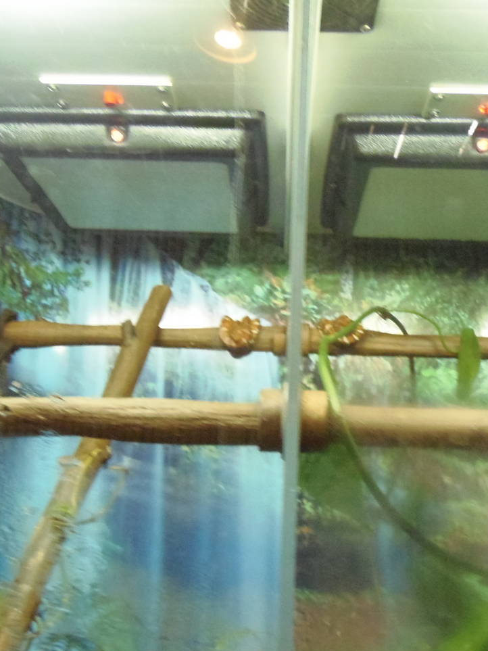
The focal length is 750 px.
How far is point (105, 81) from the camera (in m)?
0.790
